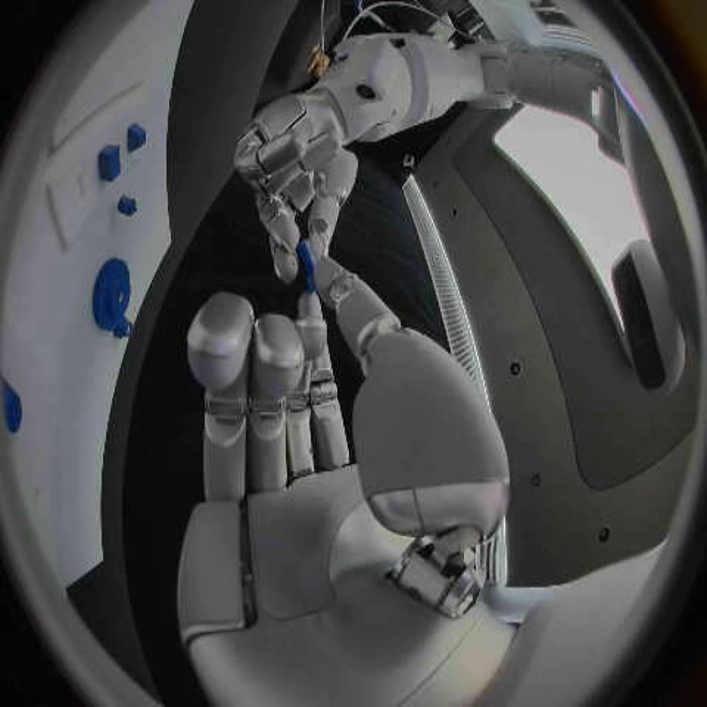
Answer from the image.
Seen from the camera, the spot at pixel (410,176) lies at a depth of 2.34m.
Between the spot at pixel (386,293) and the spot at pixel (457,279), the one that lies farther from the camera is the spot at pixel (457,279).
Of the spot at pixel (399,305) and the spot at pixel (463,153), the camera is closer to the spot at pixel (399,305).
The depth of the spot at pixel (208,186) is 0.32m.
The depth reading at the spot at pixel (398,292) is 1.41m.
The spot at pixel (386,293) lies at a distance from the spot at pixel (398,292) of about 0.14m.
